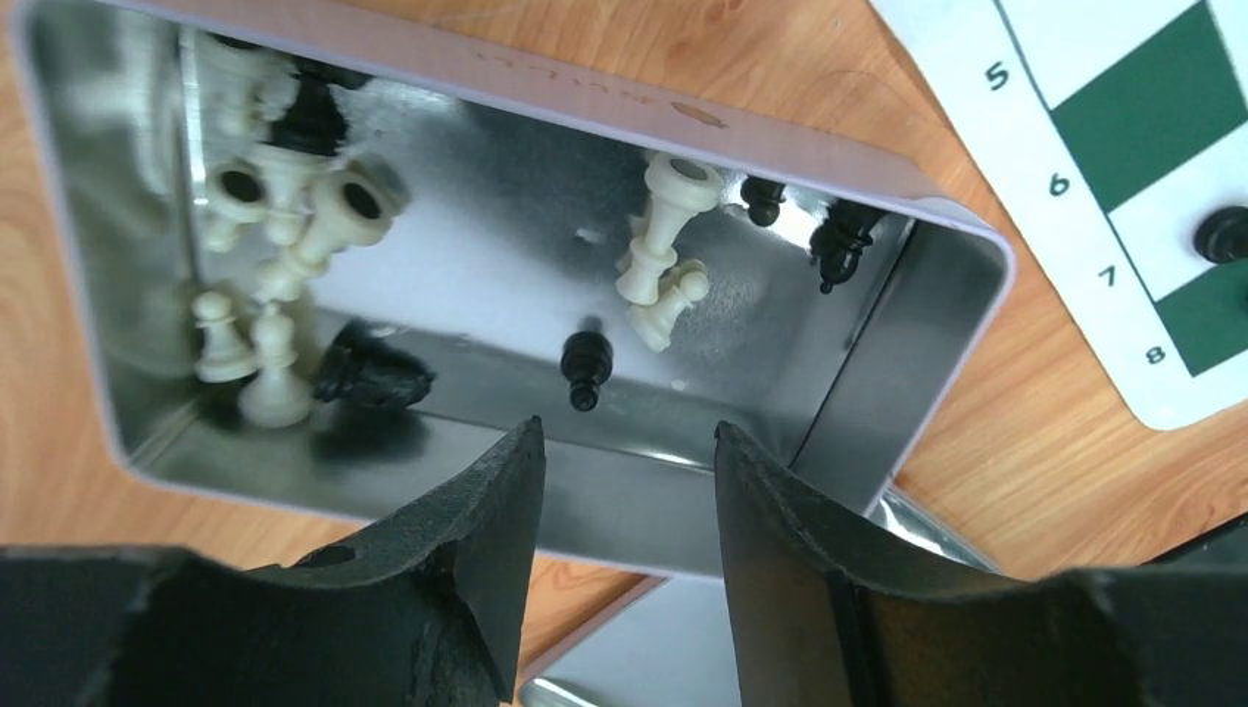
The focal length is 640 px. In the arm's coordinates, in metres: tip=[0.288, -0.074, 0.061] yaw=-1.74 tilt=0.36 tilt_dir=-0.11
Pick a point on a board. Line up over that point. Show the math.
Board: pixel (1089, 87)
Going straight down, the gripper lands at: (634, 334)
Error right in the image ≈ 0.112 m
Error up in the image ≈ 0.071 m
Image right, in the arm's axes = (cos(yaw), sin(yaw)) = (cos(-1.74), sin(-1.74)) = (-0.168, -0.986)
Image up, in the arm's axes = (-sin(yaw), cos(yaw)) = (0.986, -0.168)
Move = error right × image right + error up × image up = 0.112 × (-0.168, -0.986) + 0.071 × (0.986, -0.168) = (0.051, -0.122) m
Goal = tip + move = (0.288, -0.074) + (0.051, -0.122) = (0.339, -0.196) m
Distance to move = √(0.051² + (-0.122)²) = 0.132 m
Lined up before moving (within 0.02 m)? 0.132 ≥ 0.02, so no
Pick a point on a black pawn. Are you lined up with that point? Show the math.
Black pawn: pixel (586, 346)
Going straight down, the gripper lands at: (634, 334)
Error right in the image ≈ -0.015 m
Error up in the image ≈ -0.004 m
Image right, in the arm's axes = (cos(yaw), sin(yaw)) = (cos(-1.74), sin(-1.74)) = (-0.168, -0.986)
Image up, in the arm's axes = (-sin(yaw), cos(yaw)) = (0.986, -0.168)
Move = error right × image right + error up × image up = -0.015 × (-0.168, -0.986) + (-0.004) × (0.986, -0.168) = (-0.001, 0.015) m
Goal = tip + move = (0.288, -0.074) + (-0.001, 0.015) = (0.287, -0.059) m
Distance to move = √((-0.001)² + 0.015²) = 0.015 m
Lined up (within 0.02 m)? 0.015 < 0.02, so yes
